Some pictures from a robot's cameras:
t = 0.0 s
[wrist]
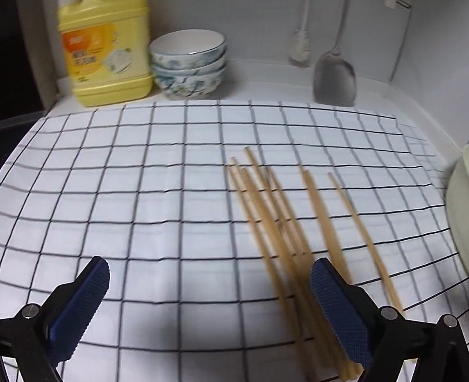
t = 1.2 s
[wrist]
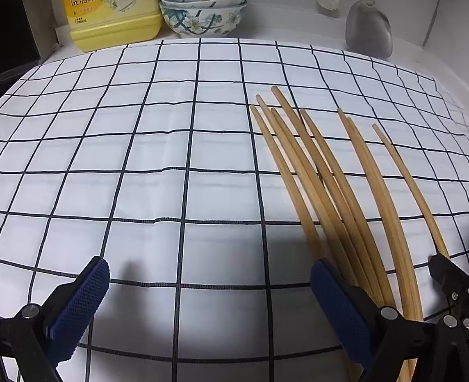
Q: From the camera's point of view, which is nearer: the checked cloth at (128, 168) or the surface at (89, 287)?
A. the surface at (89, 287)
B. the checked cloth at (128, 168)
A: A. the surface at (89, 287)
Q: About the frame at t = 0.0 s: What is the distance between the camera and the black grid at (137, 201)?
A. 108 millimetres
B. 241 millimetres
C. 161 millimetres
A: B. 241 millimetres
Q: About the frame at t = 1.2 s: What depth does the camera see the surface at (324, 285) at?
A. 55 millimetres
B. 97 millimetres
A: B. 97 millimetres
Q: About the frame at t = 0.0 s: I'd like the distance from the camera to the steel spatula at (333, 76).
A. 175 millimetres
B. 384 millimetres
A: B. 384 millimetres
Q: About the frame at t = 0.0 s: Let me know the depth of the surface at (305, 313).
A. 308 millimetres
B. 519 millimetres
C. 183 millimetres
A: C. 183 millimetres
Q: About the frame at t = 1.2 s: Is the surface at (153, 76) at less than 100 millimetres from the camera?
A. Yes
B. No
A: B. No
